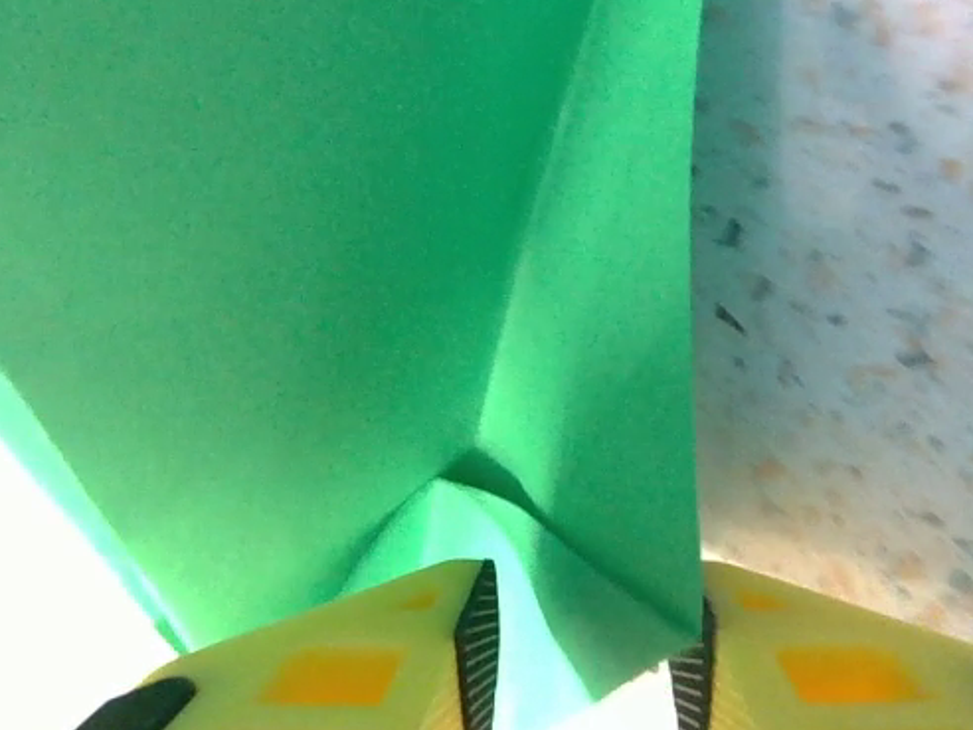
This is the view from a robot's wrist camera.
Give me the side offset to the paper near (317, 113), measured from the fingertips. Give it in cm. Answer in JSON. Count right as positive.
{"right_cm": -2.4}
